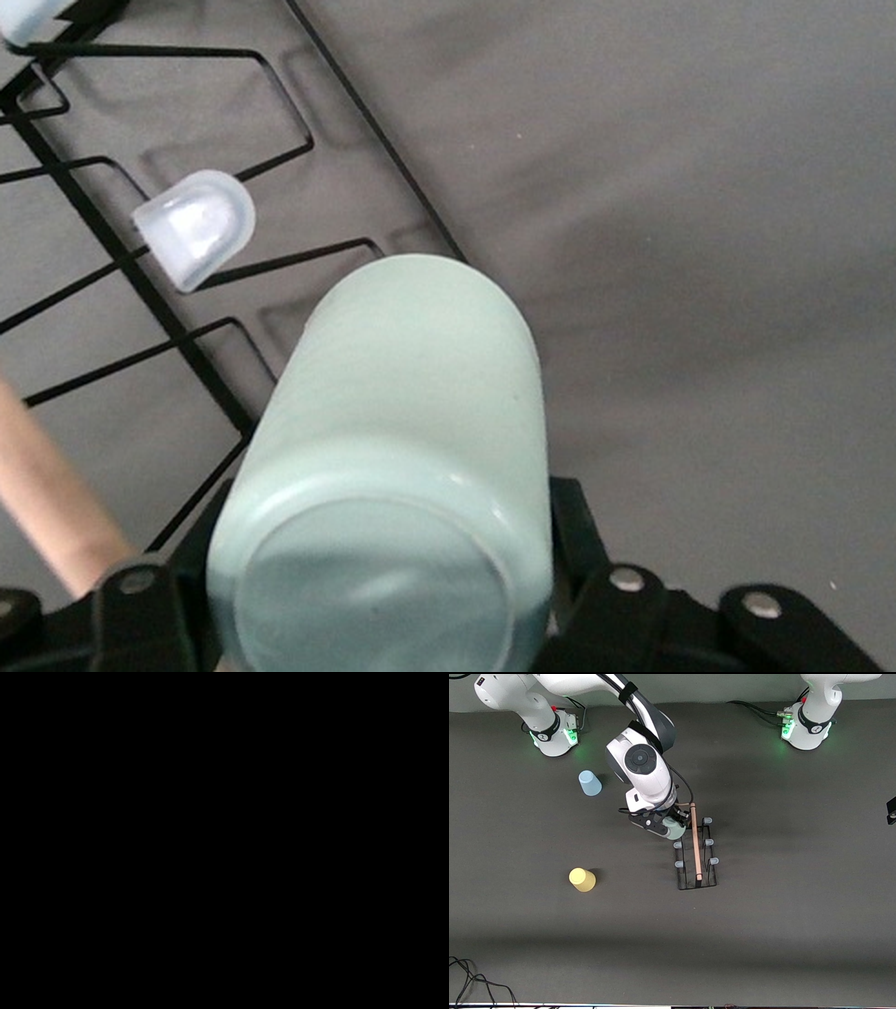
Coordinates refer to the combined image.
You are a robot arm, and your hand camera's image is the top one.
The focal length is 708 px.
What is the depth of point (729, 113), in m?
0.274
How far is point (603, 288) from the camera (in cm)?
29.7
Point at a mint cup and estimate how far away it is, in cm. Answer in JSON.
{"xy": [392, 452], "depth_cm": 11.1}
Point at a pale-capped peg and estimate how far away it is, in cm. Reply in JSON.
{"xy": [195, 228], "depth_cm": 14.8}
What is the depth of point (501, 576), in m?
0.110
